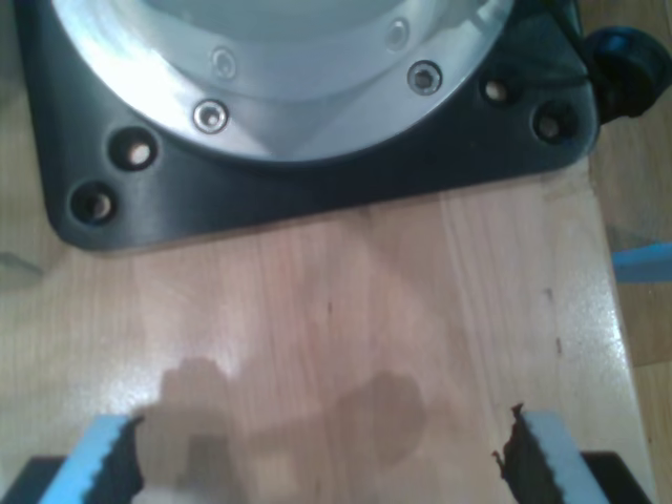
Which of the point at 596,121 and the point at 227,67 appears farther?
the point at 596,121

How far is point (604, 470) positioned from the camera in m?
0.116

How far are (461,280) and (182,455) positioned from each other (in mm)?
88

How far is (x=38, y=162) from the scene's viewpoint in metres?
0.168

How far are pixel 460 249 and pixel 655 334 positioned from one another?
889mm

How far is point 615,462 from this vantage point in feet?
0.393

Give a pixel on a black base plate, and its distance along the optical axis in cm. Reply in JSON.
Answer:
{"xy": [315, 180], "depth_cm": 15.7}

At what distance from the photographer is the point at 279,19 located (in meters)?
0.093

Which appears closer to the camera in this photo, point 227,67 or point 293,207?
point 227,67

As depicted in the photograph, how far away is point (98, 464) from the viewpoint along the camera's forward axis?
10.9 centimetres

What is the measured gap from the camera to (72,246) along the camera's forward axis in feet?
0.562

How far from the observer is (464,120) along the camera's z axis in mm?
163

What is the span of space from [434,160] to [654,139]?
98.1cm

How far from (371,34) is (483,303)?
0.307ft

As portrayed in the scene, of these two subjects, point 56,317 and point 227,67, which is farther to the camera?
point 56,317

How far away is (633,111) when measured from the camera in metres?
0.179

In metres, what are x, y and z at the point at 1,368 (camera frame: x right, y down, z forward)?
(-0.088, 0.029, 0.170)

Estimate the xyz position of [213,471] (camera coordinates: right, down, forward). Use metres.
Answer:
(-0.033, 0.057, 0.170)
